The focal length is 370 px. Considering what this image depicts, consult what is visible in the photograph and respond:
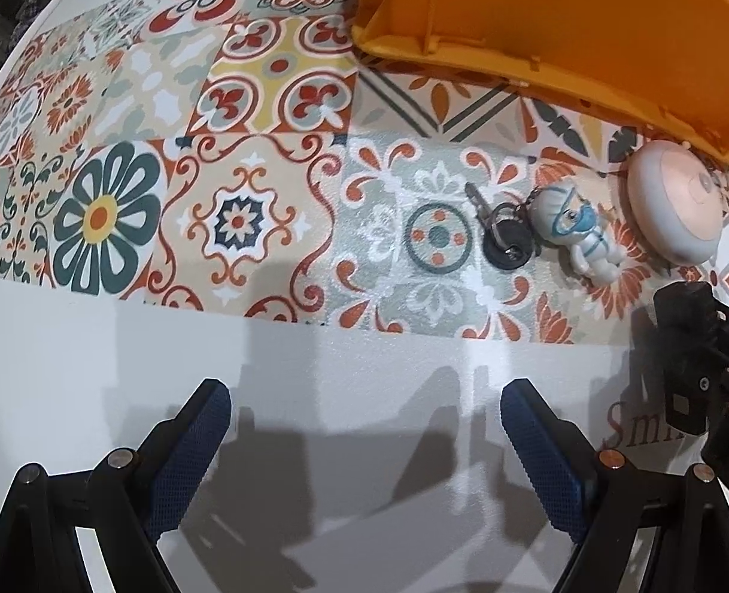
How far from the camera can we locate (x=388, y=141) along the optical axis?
6.61 inches

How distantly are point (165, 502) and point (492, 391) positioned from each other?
130mm

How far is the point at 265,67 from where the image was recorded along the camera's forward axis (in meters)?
0.18

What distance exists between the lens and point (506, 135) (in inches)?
6.59

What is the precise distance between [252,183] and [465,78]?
0.13 metres

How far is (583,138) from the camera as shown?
166 mm

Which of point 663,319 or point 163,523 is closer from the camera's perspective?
point 163,523

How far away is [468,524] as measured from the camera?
5.45 inches

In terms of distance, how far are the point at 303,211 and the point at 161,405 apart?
0.12m

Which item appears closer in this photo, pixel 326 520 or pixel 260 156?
pixel 326 520

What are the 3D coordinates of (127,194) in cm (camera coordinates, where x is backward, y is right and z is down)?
(-16.9, -13.3, -5.6)

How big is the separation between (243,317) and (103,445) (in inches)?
4.41

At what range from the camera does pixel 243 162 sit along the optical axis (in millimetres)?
169

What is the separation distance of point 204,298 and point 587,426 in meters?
0.19

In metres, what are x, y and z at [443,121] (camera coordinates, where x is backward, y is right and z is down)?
(-0.169, 0.040, -0.088)

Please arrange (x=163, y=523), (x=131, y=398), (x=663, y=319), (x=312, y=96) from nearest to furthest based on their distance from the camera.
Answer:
1. (x=163, y=523)
2. (x=663, y=319)
3. (x=131, y=398)
4. (x=312, y=96)

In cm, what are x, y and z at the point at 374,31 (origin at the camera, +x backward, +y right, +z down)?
(-15.6, 0.5, -13.8)

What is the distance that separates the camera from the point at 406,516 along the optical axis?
5.52 inches

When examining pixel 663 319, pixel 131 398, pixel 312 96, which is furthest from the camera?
pixel 312 96

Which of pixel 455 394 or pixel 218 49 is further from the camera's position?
pixel 218 49

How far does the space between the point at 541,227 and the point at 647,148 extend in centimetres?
8.9

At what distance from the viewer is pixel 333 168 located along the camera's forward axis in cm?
16.6

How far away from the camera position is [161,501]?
6.7cm
